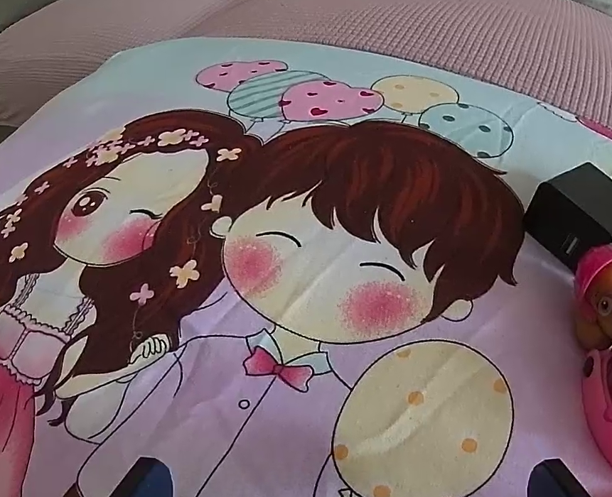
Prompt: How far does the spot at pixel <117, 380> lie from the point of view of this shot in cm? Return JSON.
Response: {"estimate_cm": 15.5}

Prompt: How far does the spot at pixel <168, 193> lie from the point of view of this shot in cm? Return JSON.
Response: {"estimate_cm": 21.6}

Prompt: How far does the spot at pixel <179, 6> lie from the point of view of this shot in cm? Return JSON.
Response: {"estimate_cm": 57.6}

